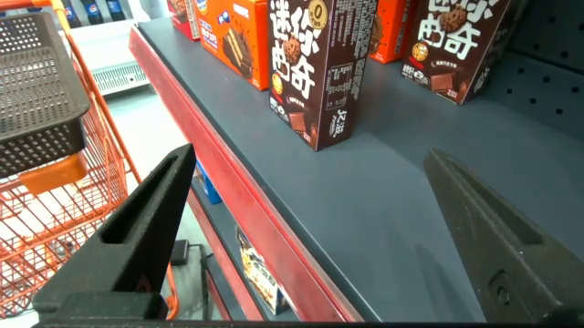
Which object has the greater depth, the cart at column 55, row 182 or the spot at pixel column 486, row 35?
The cart at column 55, row 182.
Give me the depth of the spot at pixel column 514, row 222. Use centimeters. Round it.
Around 9 cm.
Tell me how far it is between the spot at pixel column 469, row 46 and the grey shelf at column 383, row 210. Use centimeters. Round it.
Around 22 cm.
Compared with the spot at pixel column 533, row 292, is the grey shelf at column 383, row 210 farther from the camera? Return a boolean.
True
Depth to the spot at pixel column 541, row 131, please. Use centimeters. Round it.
Around 33 cm.
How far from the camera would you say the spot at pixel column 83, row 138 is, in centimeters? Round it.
Around 46 cm.
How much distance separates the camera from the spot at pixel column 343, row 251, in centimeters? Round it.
Around 22 cm.
